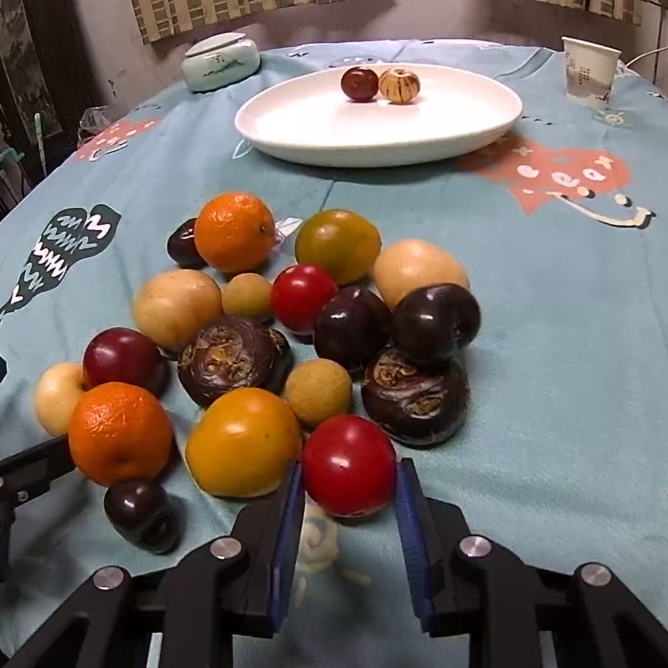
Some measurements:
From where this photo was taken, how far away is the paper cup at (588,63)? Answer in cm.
Approximately 29.3 cm.
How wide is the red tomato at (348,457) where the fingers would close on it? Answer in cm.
Approximately 2.8 cm.
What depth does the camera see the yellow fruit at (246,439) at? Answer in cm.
Approximately 12.6 cm.
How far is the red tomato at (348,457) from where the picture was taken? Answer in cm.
Approximately 11.4 cm.
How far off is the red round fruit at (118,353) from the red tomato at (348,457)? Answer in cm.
Approximately 11.5 cm.
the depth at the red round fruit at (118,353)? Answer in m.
Approximately 0.157 m.
